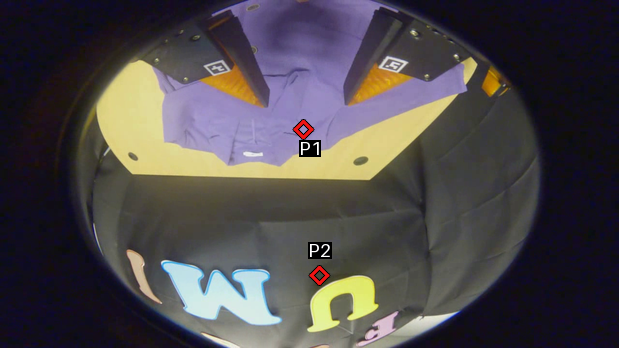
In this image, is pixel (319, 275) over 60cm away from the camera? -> No
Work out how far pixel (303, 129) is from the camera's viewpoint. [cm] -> Approx. 35cm
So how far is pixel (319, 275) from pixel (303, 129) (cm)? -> Approx. 49cm
